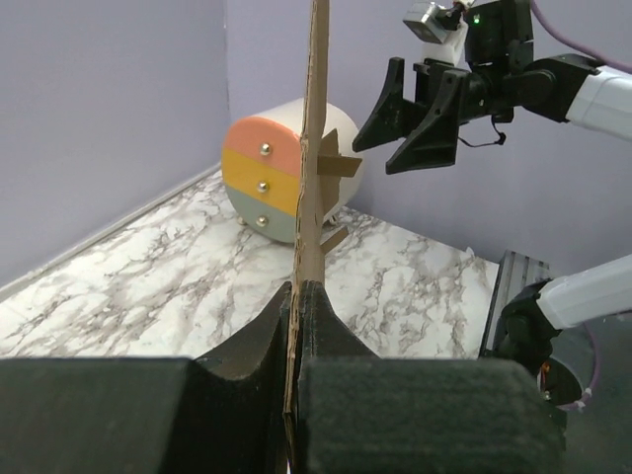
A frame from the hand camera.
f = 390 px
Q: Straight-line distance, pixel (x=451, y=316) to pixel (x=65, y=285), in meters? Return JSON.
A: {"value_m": 0.670}
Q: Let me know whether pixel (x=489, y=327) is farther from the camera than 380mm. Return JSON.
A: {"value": true}
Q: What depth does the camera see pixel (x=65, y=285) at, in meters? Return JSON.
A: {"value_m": 0.648}
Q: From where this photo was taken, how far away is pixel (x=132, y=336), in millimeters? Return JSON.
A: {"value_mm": 588}
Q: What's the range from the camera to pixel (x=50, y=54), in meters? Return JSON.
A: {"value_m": 0.583}
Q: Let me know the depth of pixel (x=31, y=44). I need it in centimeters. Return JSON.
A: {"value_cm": 55.6}
